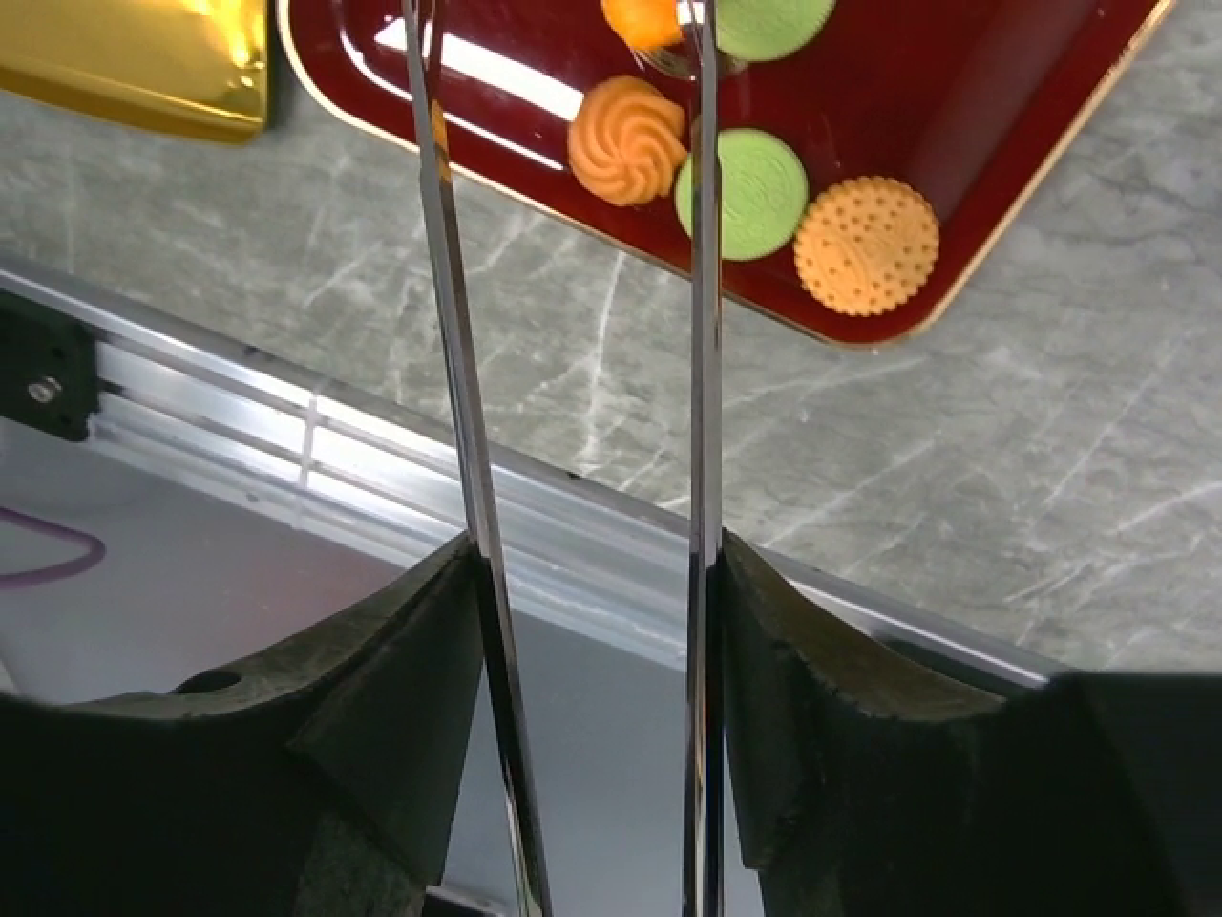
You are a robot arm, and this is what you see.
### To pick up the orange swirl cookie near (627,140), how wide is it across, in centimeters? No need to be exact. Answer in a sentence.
The orange swirl cookie near (627,140) measures 4 centimeters across.

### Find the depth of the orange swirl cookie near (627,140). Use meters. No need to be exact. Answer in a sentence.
The orange swirl cookie near (627,140) lies at roughly 0.25 meters from the camera.

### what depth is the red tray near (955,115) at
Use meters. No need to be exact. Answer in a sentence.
The red tray near (955,115) has a depth from the camera of 0.24 meters.

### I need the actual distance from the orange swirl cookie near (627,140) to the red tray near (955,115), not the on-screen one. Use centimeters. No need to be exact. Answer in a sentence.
In the real scene, the orange swirl cookie near (627,140) and the red tray near (955,115) are separated by 11 centimeters, point to point.

